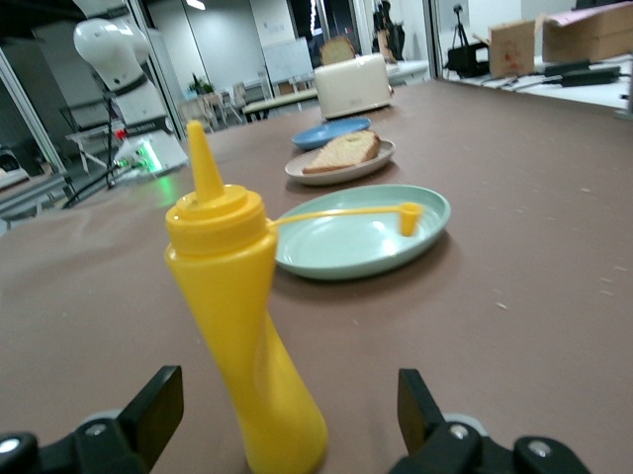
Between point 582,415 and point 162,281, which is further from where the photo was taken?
point 162,281

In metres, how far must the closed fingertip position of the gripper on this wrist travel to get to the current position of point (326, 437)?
0.07

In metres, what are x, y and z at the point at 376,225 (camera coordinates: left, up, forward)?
(-0.065, 0.015, 0.434)

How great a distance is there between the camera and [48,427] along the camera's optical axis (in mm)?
271

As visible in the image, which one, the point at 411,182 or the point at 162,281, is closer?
the point at 162,281

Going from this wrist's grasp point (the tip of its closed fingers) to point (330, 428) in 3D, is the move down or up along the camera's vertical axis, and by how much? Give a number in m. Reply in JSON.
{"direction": "down", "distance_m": 0.049}

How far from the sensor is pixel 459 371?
232mm

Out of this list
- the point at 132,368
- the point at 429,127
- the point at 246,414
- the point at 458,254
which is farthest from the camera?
the point at 429,127

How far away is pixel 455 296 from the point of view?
0.30 m

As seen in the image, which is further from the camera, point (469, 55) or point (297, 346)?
point (469, 55)

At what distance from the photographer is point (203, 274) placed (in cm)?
13.5

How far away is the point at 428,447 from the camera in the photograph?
0.10 m

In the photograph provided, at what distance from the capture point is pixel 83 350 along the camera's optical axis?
350 millimetres

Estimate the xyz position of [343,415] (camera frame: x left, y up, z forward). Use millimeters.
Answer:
(-14, -104, 223)

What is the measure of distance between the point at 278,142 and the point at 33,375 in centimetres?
86.9

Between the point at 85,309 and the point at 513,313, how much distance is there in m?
0.43

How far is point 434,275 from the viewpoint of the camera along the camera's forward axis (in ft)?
1.08

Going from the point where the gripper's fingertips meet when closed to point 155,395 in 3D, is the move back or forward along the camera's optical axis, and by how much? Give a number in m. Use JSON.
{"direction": "back", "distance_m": 0.038}

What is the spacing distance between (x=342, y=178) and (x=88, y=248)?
0.43 metres

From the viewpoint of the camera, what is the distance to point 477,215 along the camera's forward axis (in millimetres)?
412

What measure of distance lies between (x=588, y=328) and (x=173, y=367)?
0.800 ft

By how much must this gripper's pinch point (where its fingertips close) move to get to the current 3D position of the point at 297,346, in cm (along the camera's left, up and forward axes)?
(0.6, -2.1, 12.5)

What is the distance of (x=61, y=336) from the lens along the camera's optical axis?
38.4 centimetres

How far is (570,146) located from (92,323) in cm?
64.6

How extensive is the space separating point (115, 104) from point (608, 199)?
1210 millimetres

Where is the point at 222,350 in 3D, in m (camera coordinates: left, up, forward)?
(0.039, -0.045, 0.154)

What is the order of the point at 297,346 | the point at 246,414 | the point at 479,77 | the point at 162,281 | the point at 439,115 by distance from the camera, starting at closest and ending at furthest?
the point at 246,414
the point at 297,346
the point at 162,281
the point at 439,115
the point at 479,77
